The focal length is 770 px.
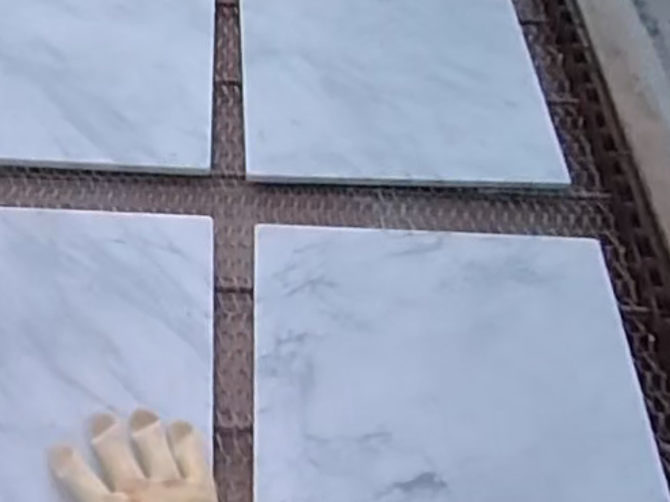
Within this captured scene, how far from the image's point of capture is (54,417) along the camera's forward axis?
54.0cm

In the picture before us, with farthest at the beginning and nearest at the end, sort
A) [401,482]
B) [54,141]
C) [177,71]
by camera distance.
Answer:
1. [177,71]
2. [54,141]
3. [401,482]

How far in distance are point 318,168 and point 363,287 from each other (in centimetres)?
13.3

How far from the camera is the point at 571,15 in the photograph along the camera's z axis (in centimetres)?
92.8

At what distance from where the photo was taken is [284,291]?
2.114ft

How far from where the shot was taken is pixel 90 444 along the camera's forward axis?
0.531 m

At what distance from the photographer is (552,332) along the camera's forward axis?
657 millimetres

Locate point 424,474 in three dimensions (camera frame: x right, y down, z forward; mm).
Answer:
(64, 163, 572)

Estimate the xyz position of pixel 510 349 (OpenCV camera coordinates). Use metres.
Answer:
(0.137, 0.080, 0.640)

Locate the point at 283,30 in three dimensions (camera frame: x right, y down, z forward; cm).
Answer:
(-5.6, -22.5, 81.4)

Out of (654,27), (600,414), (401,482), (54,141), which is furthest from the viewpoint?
(654,27)

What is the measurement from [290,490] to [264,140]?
33.7cm

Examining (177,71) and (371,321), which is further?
(177,71)

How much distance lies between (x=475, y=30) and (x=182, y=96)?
32.8cm

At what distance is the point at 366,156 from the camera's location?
74.2 centimetres

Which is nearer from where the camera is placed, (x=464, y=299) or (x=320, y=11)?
(x=464, y=299)

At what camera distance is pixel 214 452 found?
0.561 meters

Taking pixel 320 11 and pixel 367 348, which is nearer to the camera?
pixel 367 348

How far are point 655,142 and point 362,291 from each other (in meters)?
0.360

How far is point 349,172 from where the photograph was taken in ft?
2.399

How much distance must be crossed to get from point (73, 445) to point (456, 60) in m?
0.549

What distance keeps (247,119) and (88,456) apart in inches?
14.52

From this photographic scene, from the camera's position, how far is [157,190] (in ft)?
2.285
